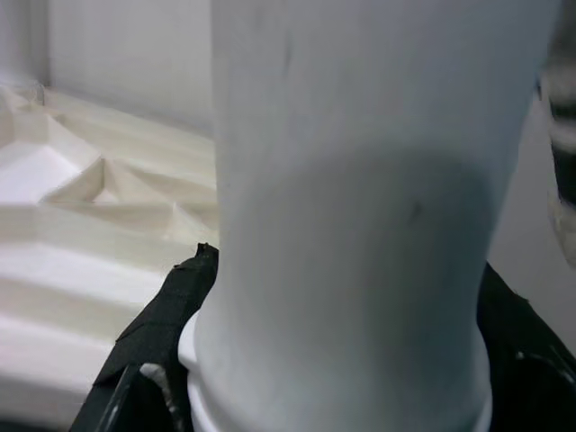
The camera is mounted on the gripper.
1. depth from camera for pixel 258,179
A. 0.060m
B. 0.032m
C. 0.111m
A
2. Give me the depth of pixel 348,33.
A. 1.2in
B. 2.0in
B
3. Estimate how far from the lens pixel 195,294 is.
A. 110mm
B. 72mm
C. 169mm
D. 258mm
B
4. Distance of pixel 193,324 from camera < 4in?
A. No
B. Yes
B
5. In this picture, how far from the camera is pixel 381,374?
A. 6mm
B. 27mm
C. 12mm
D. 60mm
D
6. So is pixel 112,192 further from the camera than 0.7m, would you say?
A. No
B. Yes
A
